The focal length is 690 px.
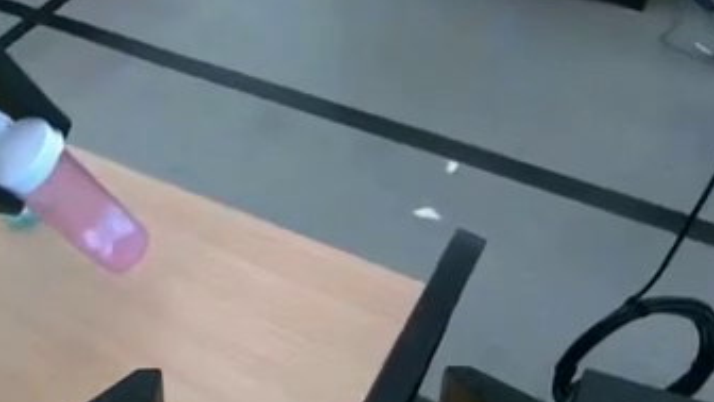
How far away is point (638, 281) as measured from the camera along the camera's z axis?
155.4 centimetres

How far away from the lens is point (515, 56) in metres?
2.102

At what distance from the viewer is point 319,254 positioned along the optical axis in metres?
0.287

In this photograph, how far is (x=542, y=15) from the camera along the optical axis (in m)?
2.246

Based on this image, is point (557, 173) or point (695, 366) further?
point (557, 173)

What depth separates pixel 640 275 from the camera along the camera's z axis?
156.8 centimetres

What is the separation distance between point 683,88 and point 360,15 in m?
0.912

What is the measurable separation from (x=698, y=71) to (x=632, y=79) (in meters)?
0.180

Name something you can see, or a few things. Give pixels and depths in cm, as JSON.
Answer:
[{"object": "pink medicine bottle", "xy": [66, 201], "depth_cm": 21.6}]

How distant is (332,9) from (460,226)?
0.955 metres

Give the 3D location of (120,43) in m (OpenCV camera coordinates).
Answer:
(-0.742, -0.494, 2.118)

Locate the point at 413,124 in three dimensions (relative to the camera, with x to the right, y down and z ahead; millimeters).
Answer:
(138, -196, 1888)

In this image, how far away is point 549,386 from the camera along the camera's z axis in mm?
1368

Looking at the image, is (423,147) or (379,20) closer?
(423,147)

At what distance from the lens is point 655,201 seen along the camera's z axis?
1.726 metres

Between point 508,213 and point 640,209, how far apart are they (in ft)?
0.962

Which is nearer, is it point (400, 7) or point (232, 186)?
point (232, 186)

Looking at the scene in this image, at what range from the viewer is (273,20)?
7.248 feet
